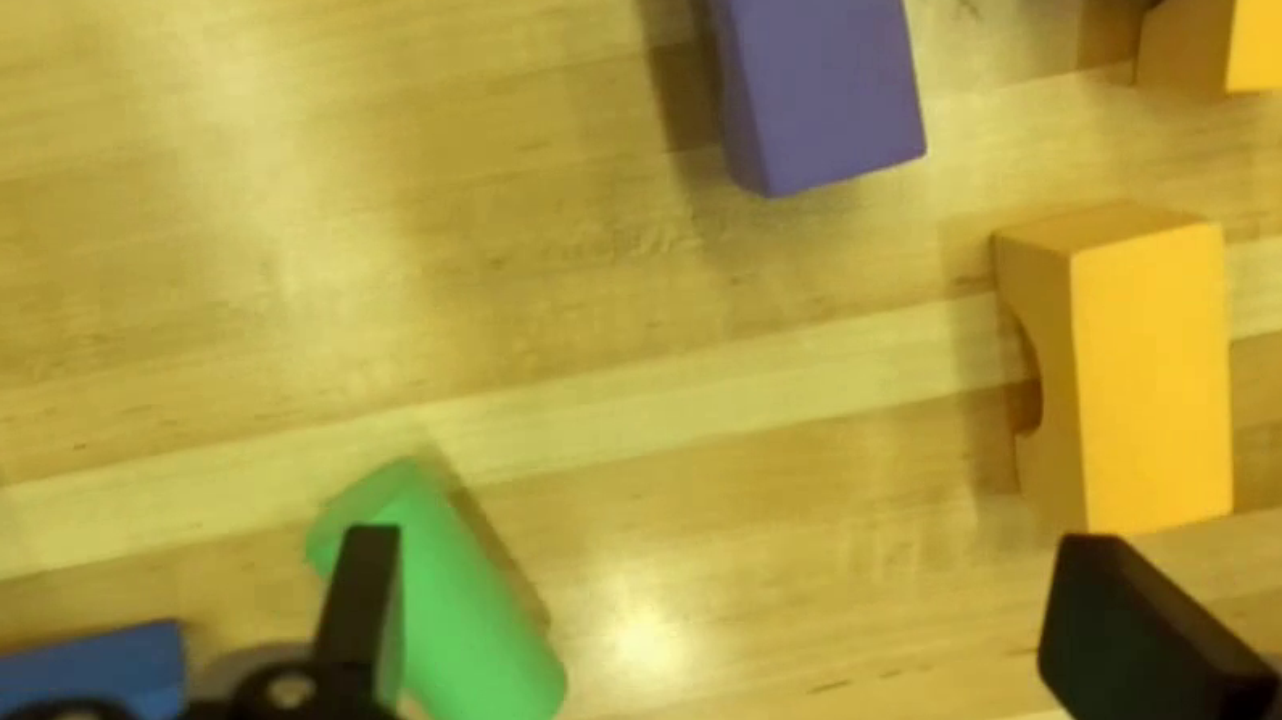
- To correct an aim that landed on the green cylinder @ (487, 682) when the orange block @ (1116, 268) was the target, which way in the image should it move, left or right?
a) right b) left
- a)
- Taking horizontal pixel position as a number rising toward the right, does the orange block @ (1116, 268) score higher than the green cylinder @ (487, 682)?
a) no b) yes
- b)
